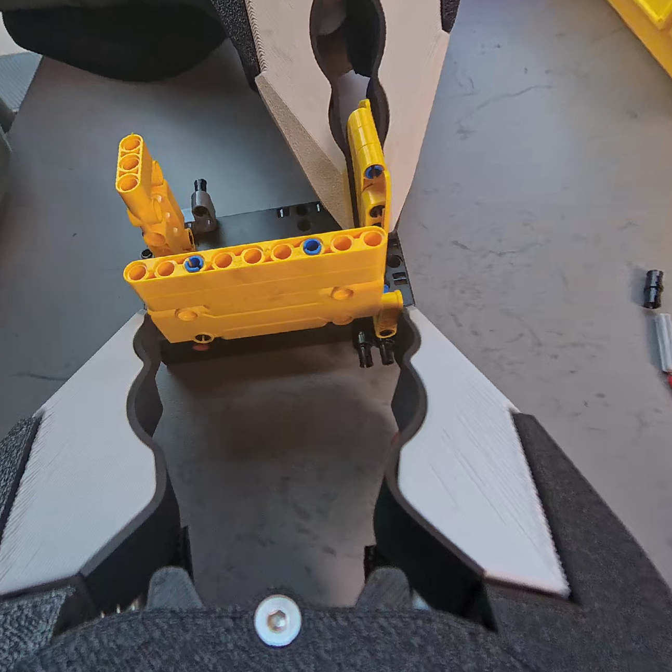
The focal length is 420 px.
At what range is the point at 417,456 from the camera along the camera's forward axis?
81 mm

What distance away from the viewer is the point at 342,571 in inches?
5.54

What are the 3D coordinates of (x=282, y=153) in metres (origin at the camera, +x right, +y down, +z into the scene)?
(-0.033, -0.100, 0.230)

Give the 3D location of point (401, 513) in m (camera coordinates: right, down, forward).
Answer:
(0.010, 0.030, 0.071)

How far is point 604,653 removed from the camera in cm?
5.6

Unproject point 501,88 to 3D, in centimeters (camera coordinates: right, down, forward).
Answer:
(8.5, -13.4, 24.6)

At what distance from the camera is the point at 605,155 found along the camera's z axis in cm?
22.1

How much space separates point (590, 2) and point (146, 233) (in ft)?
0.989

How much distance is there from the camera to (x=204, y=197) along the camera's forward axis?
0.538 feet

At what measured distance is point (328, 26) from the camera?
0.606 feet

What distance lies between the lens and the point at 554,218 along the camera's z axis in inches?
8.09

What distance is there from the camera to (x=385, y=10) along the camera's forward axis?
0.463ft

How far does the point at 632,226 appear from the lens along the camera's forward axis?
20.2 centimetres
